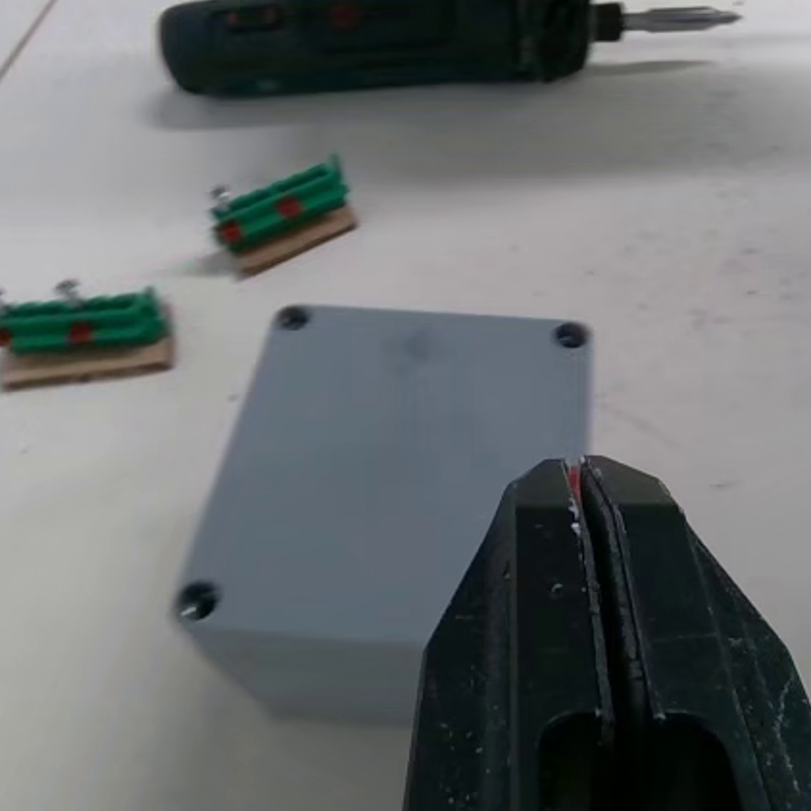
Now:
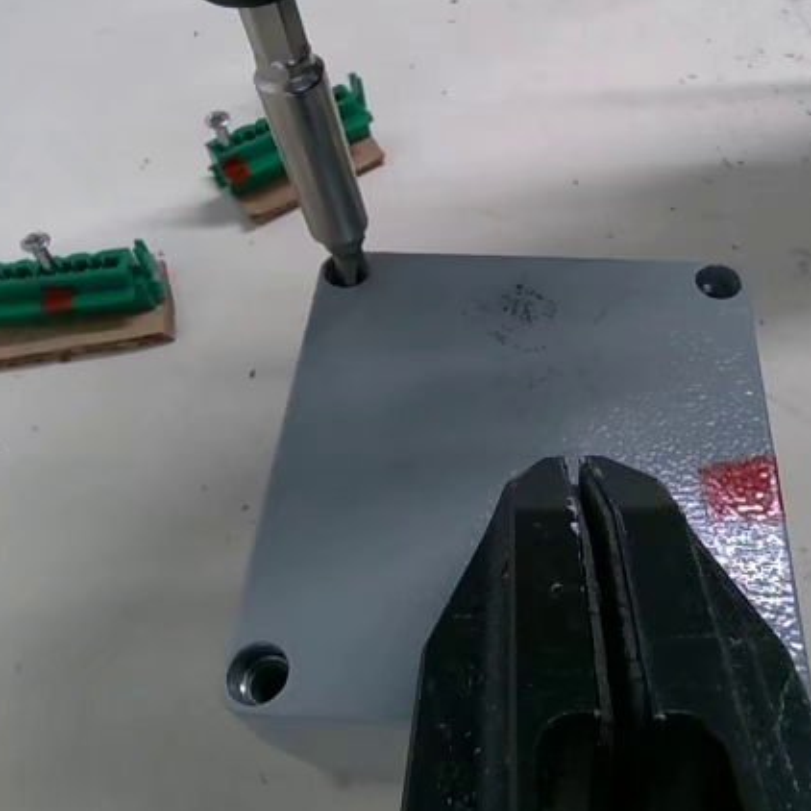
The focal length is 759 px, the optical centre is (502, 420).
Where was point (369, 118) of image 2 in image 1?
[346, 190]
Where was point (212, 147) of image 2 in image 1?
[213, 212]
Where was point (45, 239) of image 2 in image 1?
[75, 284]
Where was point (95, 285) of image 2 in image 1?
[111, 321]
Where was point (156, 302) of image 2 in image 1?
[160, 337]
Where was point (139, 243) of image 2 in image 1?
[150, 288]
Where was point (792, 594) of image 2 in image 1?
hidden
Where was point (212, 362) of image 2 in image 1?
[201, 387]
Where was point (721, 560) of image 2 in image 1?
hidden
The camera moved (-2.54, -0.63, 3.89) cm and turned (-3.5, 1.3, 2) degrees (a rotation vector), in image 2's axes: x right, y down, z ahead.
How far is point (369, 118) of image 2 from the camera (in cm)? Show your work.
In image 1: (346, 190)
Lens distortion: small
With the camera's turn undone = (346, 190) rotated by (3.5, -1.3, -2) degrees = (316, 143)
Parallax in x = 316 - 369 = -53 px
Pixels from centre = 316 - 502 = -186 px
Depth = (focal length * move right - pixels from centre * move ahead) / parallax = (759 * (-2.54) - (-186) * 3.89) / (-53) = (-1927.86 - (-723.54)) / (-53) = -1204.32 / (-53) = 22.7 cm
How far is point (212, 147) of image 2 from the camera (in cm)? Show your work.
In image 1: (213, 212)
Lens distortion: small
With the camera's turn undone = (213, 212) rotated by (3.5, -1.3, -2) degrees = (179, 170)
Parallax in x = 179 - 212 = -33 px
Pixels from centre = 179 - 502 = -323 px
Depth = (focal length * move right - pixels from centre * move ahead) / parallax = (759 * (-2.54) - (-323) * 3.89) / (-33) = (-1927.86 - (-1256.47)) / (-33) = -671.39 / (-33) = 20.3 cm
